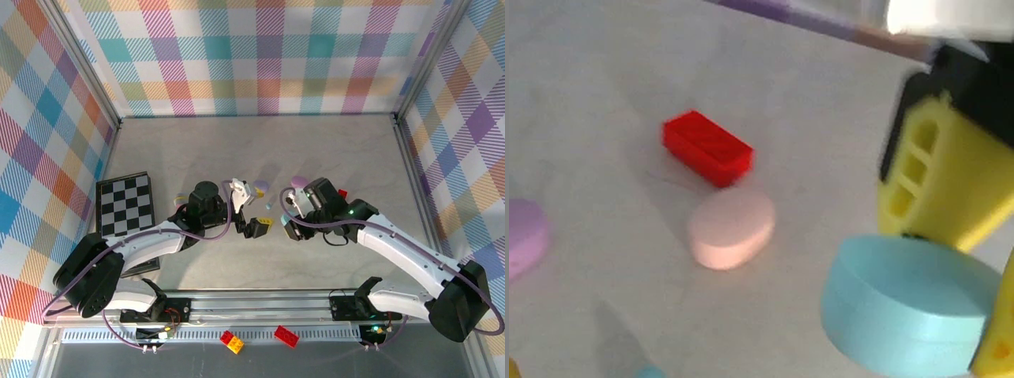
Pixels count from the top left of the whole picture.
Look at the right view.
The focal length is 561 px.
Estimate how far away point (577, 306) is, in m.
0.303
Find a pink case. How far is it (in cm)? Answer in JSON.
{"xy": [731, 228], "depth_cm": 33.6}
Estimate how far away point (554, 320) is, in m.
0.295
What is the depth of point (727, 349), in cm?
29.9
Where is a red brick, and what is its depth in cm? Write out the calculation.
Position in the image: (707, 147)
Edge pixels: (666, 122), (745, 175)
Span in the image = sqrt((745 - 666)^2 + (175 - 122)^2) = 95 px
True span ≈ 7.1 cm
Distance from the camera = focal length * true span / span in the image = 561 * 7.1 / 95 = 41.9 cm
